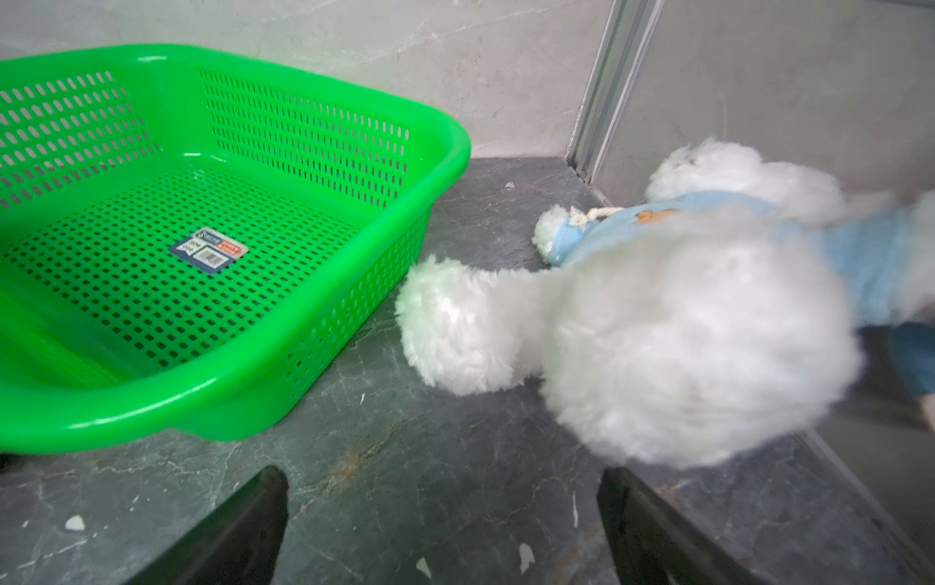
Q: Which direction, left or right, aligns the end effector with the green basket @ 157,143? Answer in a sentence.
A: I'm going with left.
Q: What lateral and vertical jog brings the TCP onto the line toward the white plush bear @ 683,332? Answer in a sentence.
A: Move 5.4 cm right and 4.6 cm up to align with the white plush bear @ 683,332.
Q: up or down, gripper frame, gripper line to the green basket, how far
Answer in a sentence.
A: Move 6.8 cm up.
